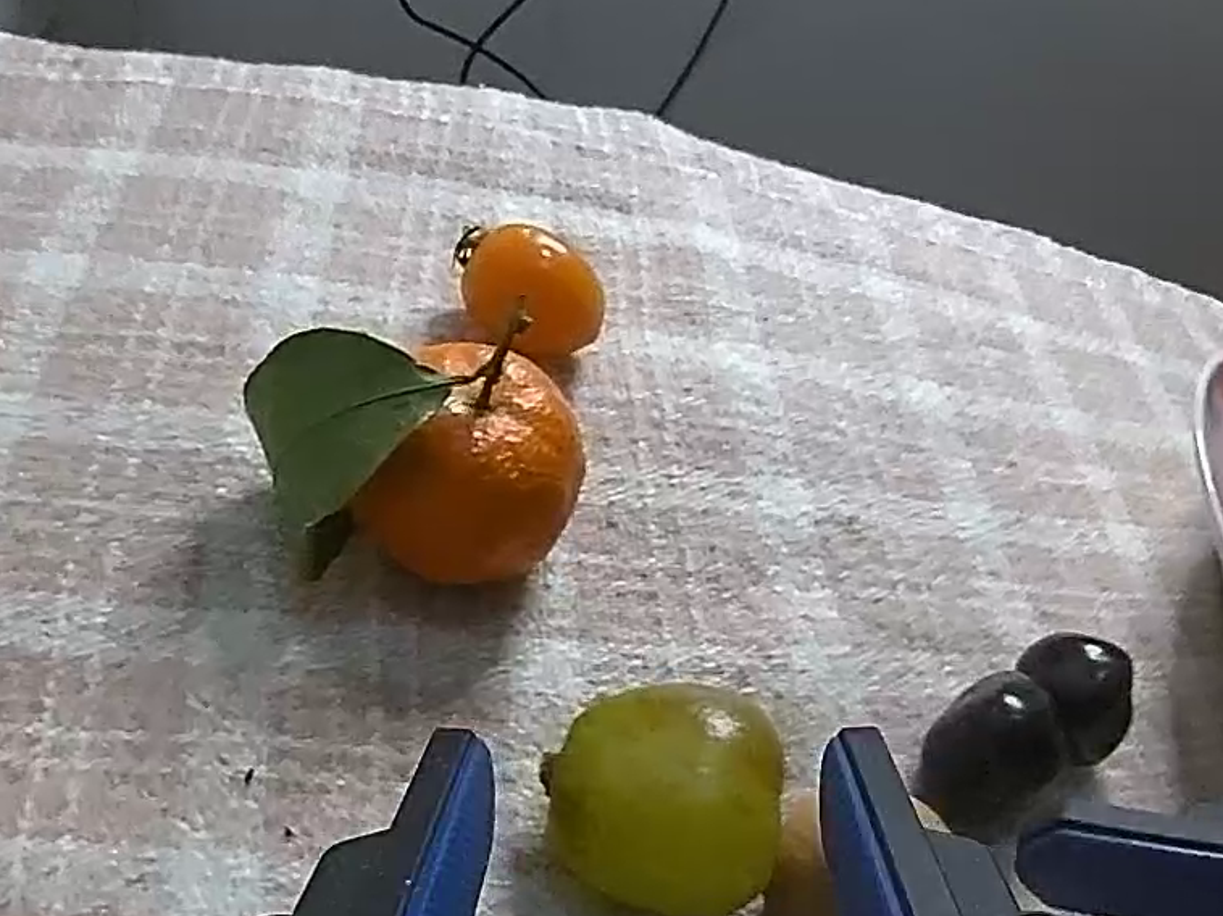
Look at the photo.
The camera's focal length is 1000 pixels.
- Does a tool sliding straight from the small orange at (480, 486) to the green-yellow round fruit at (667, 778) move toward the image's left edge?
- no
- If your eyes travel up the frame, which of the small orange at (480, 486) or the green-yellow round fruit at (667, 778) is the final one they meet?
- the small orange
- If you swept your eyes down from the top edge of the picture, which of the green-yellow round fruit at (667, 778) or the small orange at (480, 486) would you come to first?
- the small orange
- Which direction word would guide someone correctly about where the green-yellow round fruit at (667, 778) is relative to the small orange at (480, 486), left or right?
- right
